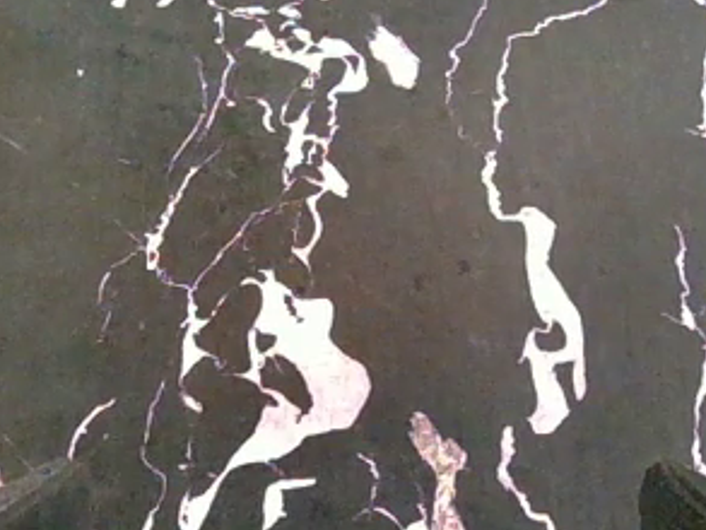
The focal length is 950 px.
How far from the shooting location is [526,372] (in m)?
0.196

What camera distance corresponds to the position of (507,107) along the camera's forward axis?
8.87 inches

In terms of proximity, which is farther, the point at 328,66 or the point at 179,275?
the point at 328,66

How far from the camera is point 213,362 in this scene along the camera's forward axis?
0.655 ft

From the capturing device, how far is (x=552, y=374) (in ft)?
0.641

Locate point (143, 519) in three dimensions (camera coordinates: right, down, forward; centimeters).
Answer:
(-4.2, 5.1, 18.5)

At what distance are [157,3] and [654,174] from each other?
0.128m

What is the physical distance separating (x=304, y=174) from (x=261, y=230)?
0.67 inches

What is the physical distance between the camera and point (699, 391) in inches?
7.58

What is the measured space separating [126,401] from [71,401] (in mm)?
12

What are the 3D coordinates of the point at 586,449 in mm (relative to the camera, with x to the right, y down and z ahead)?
(48, 37, 188)

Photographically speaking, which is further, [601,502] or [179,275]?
[179,275]

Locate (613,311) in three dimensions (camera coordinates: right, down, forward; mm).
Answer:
(56, 10, 201)

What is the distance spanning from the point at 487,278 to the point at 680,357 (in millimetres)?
44

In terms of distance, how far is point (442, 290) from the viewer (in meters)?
0.205

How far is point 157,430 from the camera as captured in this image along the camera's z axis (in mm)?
193

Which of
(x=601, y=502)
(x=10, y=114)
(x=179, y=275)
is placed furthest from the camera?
(x=10, y=114)

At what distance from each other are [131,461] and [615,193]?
121mm

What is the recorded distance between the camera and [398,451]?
18.9cm

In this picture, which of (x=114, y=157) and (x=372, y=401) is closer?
(x=372, y=401)

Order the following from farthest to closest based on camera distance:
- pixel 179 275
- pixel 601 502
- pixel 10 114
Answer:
1. pixel 10 114
2. pixel 179 275
3. pixel 601 502

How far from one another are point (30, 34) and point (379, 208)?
0.324 ft

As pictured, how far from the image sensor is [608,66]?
0.230 meters
